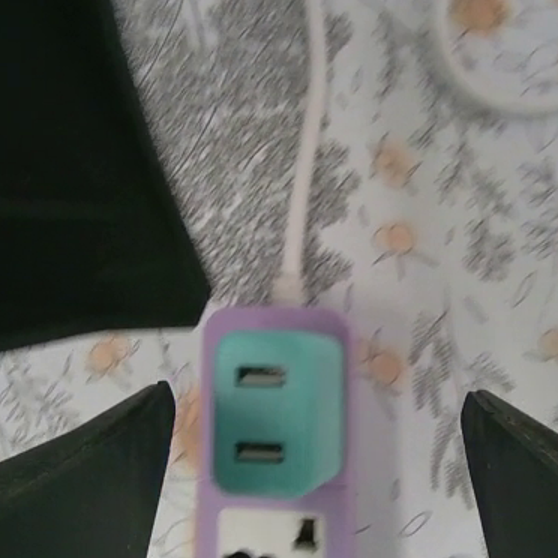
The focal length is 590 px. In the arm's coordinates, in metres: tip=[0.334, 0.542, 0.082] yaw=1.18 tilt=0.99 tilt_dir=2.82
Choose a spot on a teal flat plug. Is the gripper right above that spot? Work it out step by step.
Teal flat plug: pixel (275, 413)
Where the gripper would land: (315, 400)
Error right in the image ≈ -0.009 m
Error up in the image ≈ -0.003 m
Image right, in the arm's axes = (cos(yaw), sin(yaw)) = (cos(1.18), sin(1.18)) = (0.381, 0.925)
Image up, in the arm's axes = (-sin(yaw), cos(yaw)) = (-0.925, 0.381)
Move = error right × image right + error up × image up = -0.009 × (0.381, 0.925) + (-0.003) × (-0.925, 0.381) = (-0.001, -0.009) m
New position = tip + move = (0.334, 0.542) + (-0.001, -0.009) = (0.333, 0.533) m
Length of the move = √((-0.001)² + (-0.009)²) = 0.009 m
Lined up (within 0.02 m)? 0.009 < 0.02, so yes
